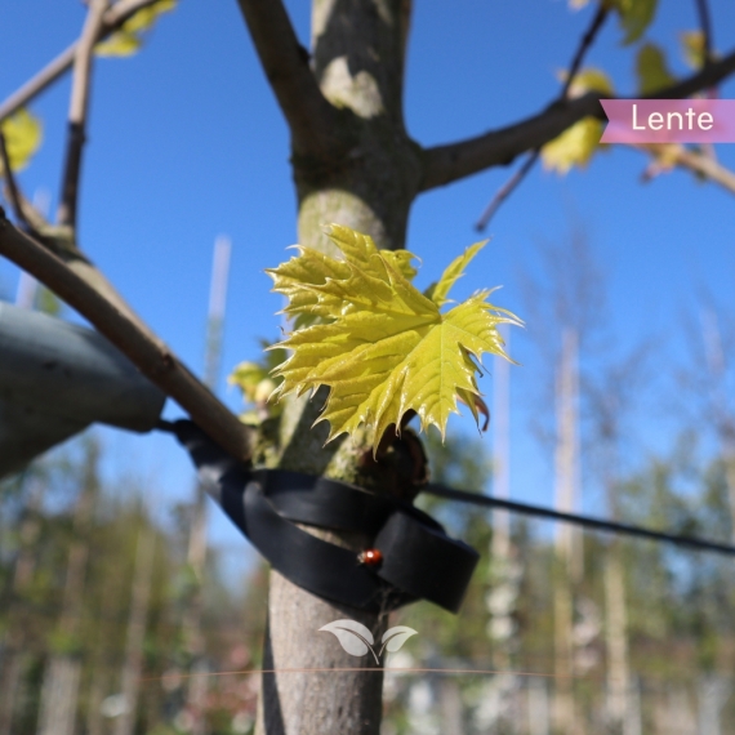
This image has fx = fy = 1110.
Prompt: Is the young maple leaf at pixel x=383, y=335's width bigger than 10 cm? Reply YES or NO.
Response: NO

